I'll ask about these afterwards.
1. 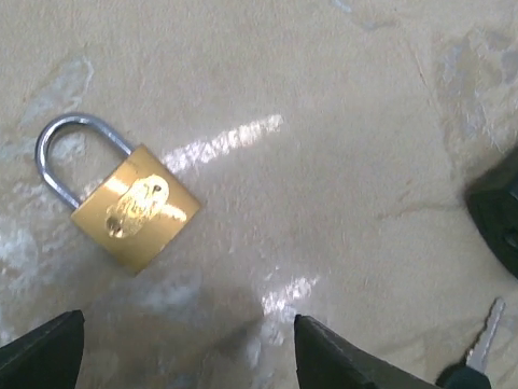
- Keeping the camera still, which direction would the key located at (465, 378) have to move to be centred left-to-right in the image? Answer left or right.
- Left.
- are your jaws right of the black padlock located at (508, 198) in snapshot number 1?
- No.
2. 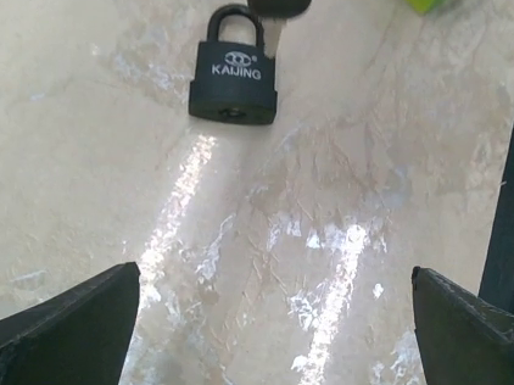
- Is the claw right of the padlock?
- Yes.
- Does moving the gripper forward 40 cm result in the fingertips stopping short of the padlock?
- No.
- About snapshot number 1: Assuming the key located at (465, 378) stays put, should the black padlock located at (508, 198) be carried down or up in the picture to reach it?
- Down.
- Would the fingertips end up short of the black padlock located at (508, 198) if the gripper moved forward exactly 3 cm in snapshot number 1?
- Yes.
